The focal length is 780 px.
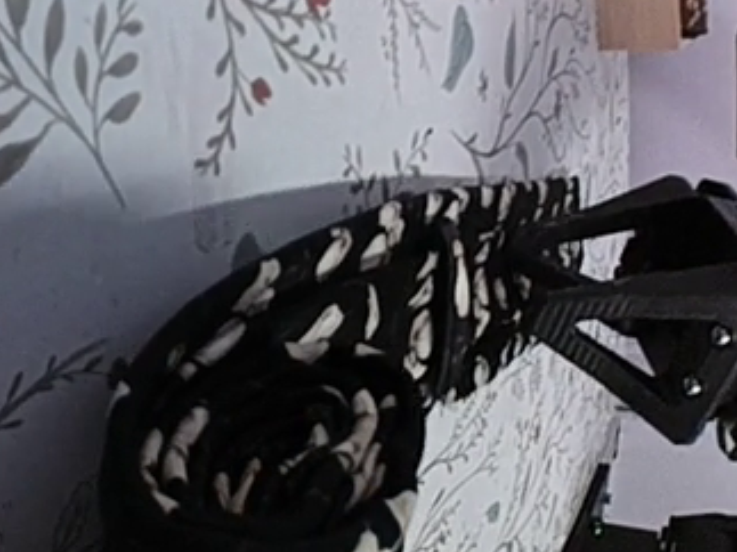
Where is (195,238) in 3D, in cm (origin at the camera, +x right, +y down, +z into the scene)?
(-2.9, -0.6, 12.6)

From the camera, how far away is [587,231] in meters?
0.276

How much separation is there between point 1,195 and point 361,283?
3.18 inches

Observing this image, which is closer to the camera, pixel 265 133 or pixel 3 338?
pixel 3 338

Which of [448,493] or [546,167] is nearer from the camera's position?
[448,493]

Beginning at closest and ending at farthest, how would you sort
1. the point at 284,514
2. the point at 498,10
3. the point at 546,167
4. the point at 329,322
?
the point at 284,514 < the point at 329,322 < the point at 498,10 < the point at 546,167

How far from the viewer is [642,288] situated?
0.239 metres

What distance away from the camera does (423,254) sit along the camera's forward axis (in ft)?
0.618

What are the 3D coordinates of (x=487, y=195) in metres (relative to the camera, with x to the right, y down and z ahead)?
(0.038, -0.025, 0.249)

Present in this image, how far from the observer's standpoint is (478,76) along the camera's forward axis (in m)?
0.250

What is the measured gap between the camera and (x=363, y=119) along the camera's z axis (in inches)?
6.96

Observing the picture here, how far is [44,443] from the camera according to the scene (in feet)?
0.328

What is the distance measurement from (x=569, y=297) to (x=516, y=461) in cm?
14.6

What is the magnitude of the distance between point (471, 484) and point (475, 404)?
0.034 meters

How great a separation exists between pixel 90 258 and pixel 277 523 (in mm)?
49

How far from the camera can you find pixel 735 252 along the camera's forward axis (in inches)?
10.13

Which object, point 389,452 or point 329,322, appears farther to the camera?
point 329,322

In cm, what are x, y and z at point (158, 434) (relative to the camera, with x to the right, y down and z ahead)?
(-2.5, 2.0, 9.2)

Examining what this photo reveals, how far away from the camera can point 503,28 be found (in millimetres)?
276

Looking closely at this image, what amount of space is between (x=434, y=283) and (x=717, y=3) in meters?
0.586

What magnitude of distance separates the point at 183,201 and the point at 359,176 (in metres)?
0.064

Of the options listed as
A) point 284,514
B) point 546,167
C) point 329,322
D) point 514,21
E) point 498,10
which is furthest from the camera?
point 546,167

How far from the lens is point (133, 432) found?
89mm
